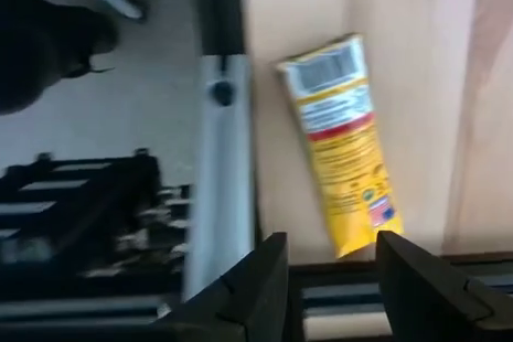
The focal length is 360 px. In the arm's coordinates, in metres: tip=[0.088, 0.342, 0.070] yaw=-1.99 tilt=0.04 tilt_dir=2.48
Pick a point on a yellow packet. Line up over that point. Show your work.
Yellow packet: at (334, 143)
Spot straight below the gripper: (332, 180)
Error right in the picture ≈ 0.001 m
Error up in the picture ≈ 0.018 m
Picture right, in the arm's axes = (cos(yaw), sin(yaw)) = (cos(-1.99), sin(-1.99)) = (-0.407, -0.913)
Picture up, in the arm's axes = (-sin(yaw), cos(yaw)) = (0.913, -0.407)
Move = error right × picture right + error up × picture up = 0.001 × (-0.407, -0.913) + 0.018 × (0.913, -0.407) = (0.016, -0.008) m
New position = tip + move = (0.088, 0.342) + (0.016, -0.008) = (0.104, 0.334) m
Length of the move = √(0.016² + (-0.008)²) = 0.018 m
Lined up to begin with (within 0.02 m)? 0.018 < 0.02, so yes
